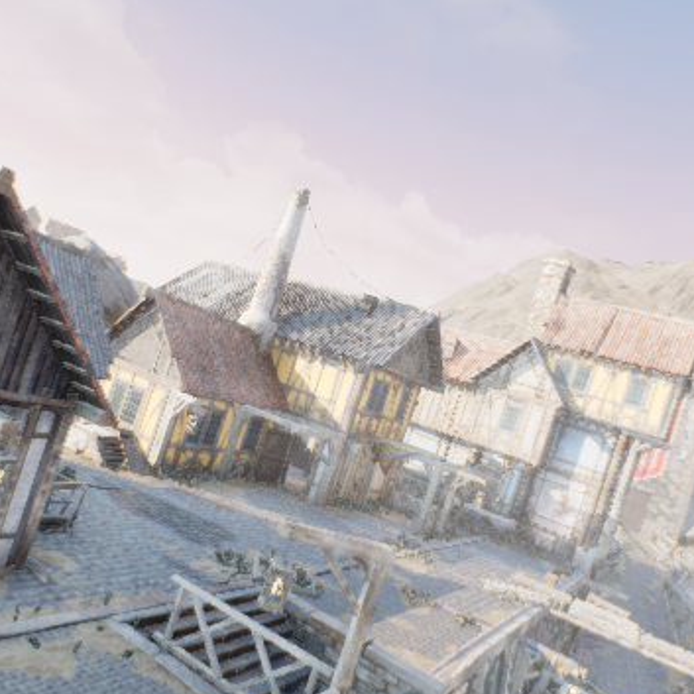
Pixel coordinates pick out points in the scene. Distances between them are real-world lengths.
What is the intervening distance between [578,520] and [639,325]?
10.1m

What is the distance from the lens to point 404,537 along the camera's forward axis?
23218 mm

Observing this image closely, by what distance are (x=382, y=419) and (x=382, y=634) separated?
1409cm

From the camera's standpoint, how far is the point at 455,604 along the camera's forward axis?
17.3 m

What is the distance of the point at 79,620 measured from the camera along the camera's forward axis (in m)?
9.35

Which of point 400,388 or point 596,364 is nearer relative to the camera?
point 400,388

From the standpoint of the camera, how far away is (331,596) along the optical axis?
14581 mm

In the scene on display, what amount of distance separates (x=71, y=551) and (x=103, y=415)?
3.78 m

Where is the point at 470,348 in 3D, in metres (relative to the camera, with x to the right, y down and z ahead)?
(7.09, 0.23, 37.01)

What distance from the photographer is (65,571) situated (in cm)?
1101

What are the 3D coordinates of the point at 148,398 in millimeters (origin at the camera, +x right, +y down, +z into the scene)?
(-6805, 1798, 21029)

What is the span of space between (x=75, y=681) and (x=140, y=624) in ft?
7.70

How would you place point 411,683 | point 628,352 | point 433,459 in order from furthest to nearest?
point 628,352 > point 433,459 > point 411,683

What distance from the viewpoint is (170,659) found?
30.2ft

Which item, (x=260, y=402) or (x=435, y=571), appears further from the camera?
(x=260, y=402)

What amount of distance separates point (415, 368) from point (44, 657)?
21370 millimetres

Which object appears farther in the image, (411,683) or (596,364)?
(596,364)

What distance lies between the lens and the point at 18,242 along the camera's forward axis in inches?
334

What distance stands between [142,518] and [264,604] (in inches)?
364

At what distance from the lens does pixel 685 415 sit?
61010mm

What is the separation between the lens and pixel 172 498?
18199 millimetres

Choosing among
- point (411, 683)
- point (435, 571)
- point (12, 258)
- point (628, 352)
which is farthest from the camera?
point (628, 352)

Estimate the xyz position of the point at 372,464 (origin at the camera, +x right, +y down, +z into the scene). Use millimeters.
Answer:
(1035, 5114, 26791)
